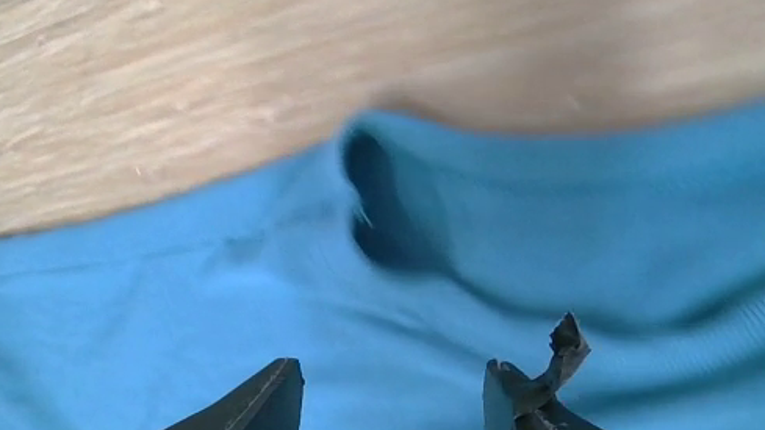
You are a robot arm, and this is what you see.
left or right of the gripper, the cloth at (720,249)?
Right.
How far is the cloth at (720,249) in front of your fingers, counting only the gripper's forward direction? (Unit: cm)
3.5 centimeters.
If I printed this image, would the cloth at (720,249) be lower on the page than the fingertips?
No.
